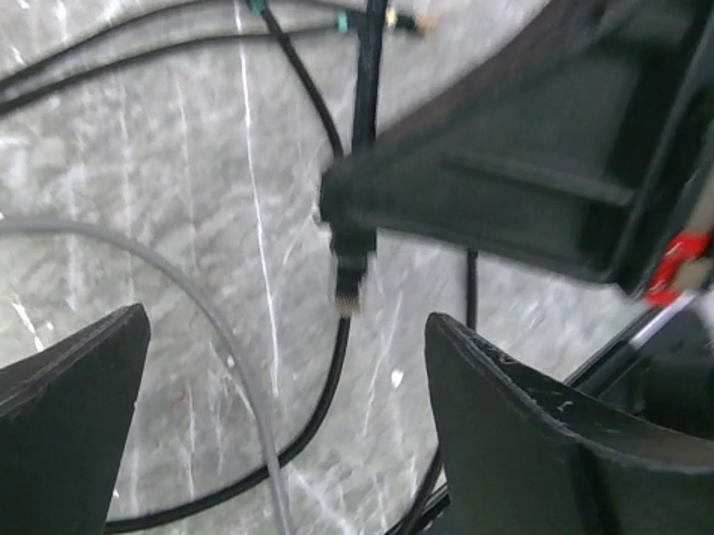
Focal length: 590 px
The depth at pixel <334, 108> is 39 cm.
Pixel <12, 427> appears at a camera distance of 8 cm.
The z-distance from the camera to pixel <439, 475> is 37 cm.
Between pixel <502, 328> and pixel <283, 514>, the one that comes first in depth is pixel <283, 514>.
Pixel <283, 514> and pixel <334, 108> sit about 25 cm from each other.
